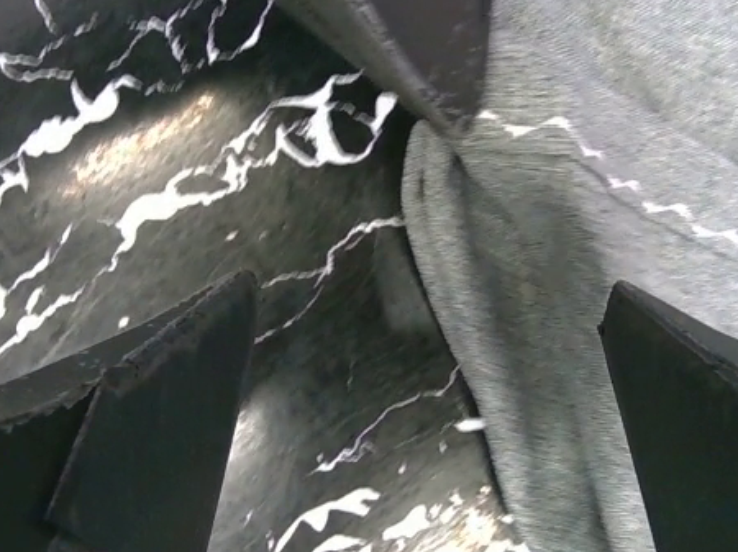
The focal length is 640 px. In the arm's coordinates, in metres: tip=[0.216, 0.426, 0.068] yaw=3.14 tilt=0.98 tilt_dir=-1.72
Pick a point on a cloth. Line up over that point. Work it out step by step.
Cloth: at (712, 123)
Going straight down, the gripper lands at: (389, 290)
Gap right in the picture: about 0.113 m
Gap up in the picture: about 0.056 m
Picture right, in the arm's axes = (cos(yaw), sin(yaw)) = (cos(3.14), sin(3.14)) = (-1.000, 0.002)
Picture up, in the arm's axes = (-sin(yaw), cos(yaw)) = (-0.002, -1.000)
Move = gap right * picture right + gap up * picture up = 0.113 * (-1.000, 0.002) + 0.056 * (-0.002, -1.000) = (-0.113, -0.056) m
New position = tip + move = (0.216, 0.426) + (-0.113, -0.056) = (0.103, 0.370) m
Length of the move = sqrt((-0.113)^2 + (-0.056)^2) = 0.126 m
Already lined up (within 0.02 m)? 0.126 >= 0.02, so no
